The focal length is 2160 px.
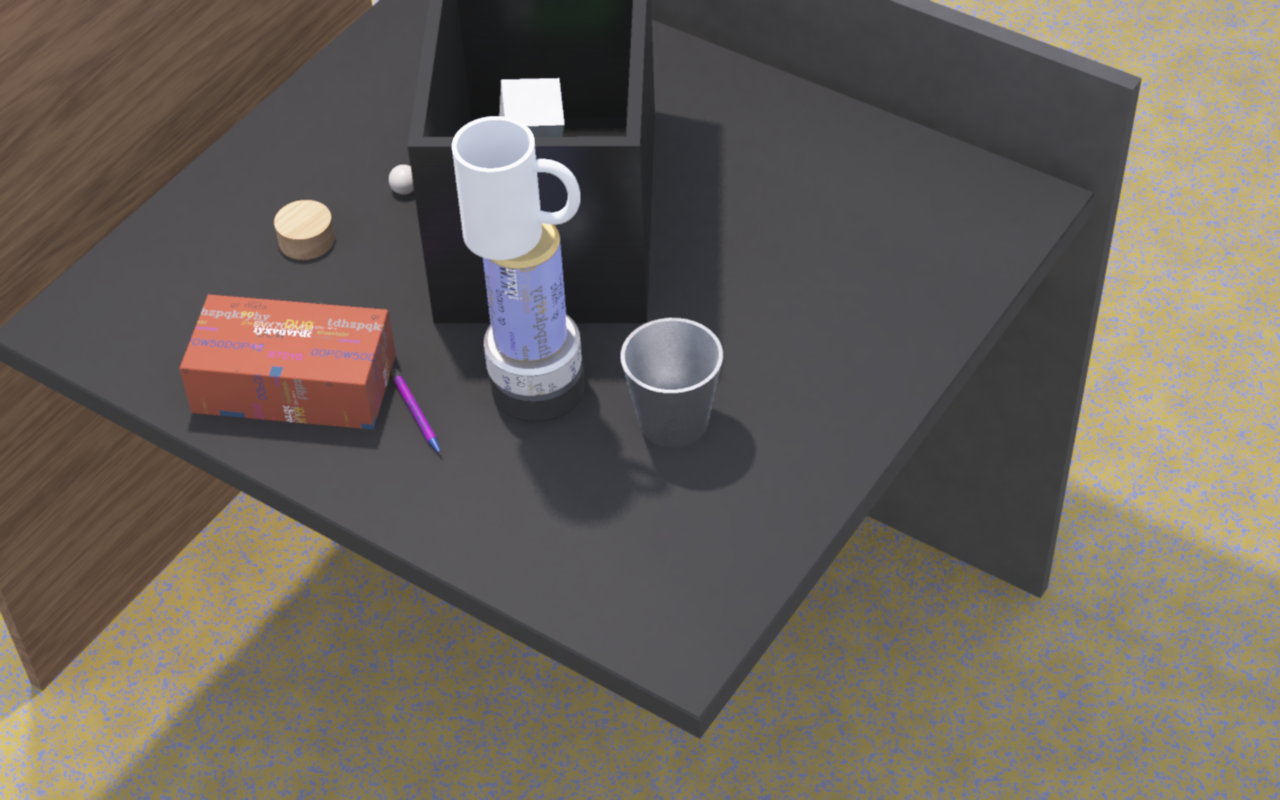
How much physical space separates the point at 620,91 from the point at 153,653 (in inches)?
37.41

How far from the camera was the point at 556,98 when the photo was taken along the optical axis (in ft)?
6.621

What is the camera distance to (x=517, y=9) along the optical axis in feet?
6.904

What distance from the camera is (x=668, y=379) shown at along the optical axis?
1.935m

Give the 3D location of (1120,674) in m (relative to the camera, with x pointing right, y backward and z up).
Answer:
(0.569, -2.557, -0.325)

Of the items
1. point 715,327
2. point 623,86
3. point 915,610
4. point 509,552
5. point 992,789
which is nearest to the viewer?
point 509,552

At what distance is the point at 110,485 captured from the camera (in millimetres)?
2536

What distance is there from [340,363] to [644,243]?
0.962ft

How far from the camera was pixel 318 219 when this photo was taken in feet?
6.826

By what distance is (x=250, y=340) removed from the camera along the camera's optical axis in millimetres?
1930

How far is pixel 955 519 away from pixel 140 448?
3.220ft

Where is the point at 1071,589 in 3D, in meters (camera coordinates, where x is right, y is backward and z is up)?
(0.528, -2.642, -0.232)

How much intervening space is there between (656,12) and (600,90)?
203 mm

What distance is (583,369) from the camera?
76.32 inches

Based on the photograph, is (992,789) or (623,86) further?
(992,789)

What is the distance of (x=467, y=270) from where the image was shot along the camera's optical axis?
196.8cm

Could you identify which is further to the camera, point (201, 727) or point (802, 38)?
point (201, 727)
